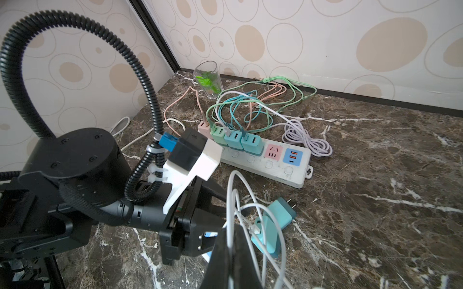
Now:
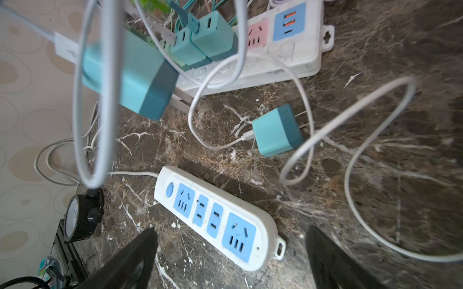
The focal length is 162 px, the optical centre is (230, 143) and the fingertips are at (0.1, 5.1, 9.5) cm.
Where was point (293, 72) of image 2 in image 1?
[289, 183]
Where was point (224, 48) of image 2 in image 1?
[256, 152]
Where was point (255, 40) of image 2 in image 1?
[273, 154]
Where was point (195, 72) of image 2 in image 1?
[230, 150]
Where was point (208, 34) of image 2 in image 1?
[252, 145]
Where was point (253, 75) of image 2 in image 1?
[267, 173]
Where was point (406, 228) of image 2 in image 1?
out of view
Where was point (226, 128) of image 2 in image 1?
[239, 194]
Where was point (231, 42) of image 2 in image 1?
[260, 151]
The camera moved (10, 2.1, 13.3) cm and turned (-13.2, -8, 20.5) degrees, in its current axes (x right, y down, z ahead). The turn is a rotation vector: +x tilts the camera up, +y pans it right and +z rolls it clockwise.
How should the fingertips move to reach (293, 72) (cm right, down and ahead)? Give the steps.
In image 1: (289, 183)
Lens distortion: small, but non-square pixels can throw off triangulation
Estimated depth ≈ 17.9 cm
Right of the camera ≈ 7.0 cm
Down from the camera ≈ -7.3 cm
Offset = (right, down, depth) - fingertips = (7.0, -7.3, 17.9) - (0.1, 5.1, 9.5) = (6.9, -12.4, 8.4) cm
Between the fingers? no
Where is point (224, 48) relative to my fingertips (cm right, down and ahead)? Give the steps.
In image 1: (256, 152)
Lens distortion: small, but non-square pixels can throw off triangulation
Estimated depth ≈ 20.0 cm
Right of the camera ≈ -0.7 cm
Down from the camera ≈ -11.0 cm
Offset = (right, down, depth) - fingertips = (-0.7, -11.0, 20.0) - (0.1, 5.1, 9.5) = (-0.8, -16.1, 10.5) cm
Between the fingers? no
